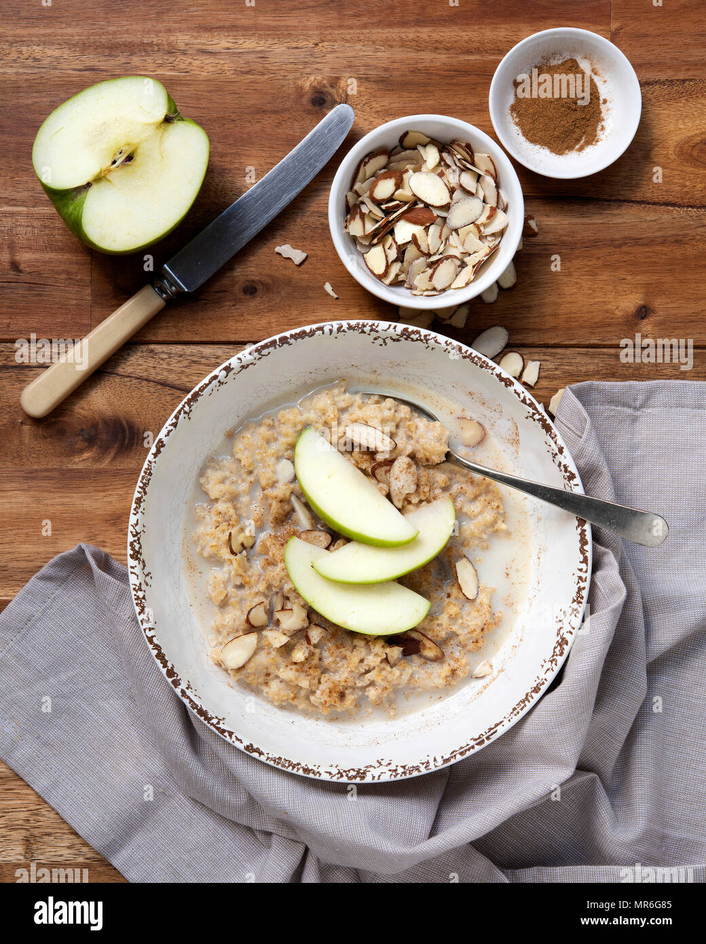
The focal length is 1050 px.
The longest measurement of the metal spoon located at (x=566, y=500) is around 14.6 cm.
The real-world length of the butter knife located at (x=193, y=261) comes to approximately 20.1 cm.
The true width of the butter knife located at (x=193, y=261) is 1.7 cm.
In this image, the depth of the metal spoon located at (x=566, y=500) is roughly 45.8 cm.
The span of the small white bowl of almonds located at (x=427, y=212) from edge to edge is 8.8 cm.
